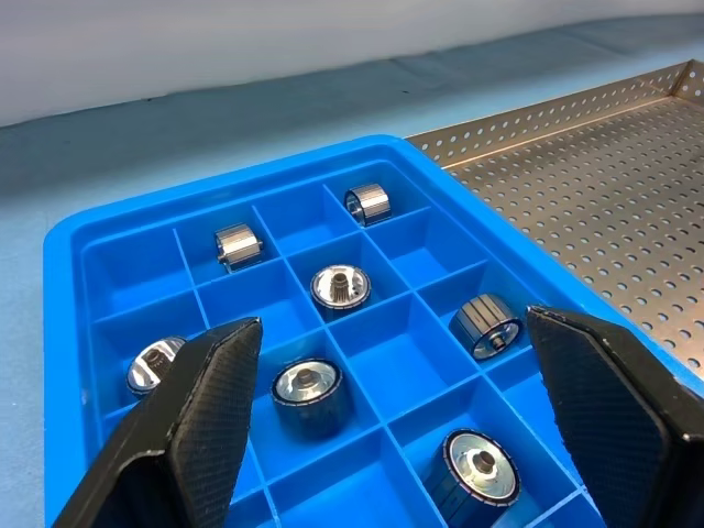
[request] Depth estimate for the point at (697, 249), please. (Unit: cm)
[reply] 31.4 centimetres
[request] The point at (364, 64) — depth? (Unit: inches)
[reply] 22.3 inches
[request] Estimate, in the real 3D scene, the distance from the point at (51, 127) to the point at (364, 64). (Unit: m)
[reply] 0.373 metres
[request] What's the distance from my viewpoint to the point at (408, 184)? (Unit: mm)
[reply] 293 millimetres
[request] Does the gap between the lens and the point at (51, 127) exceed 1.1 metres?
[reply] no
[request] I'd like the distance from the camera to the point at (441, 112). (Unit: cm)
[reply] 48.0 centimetres
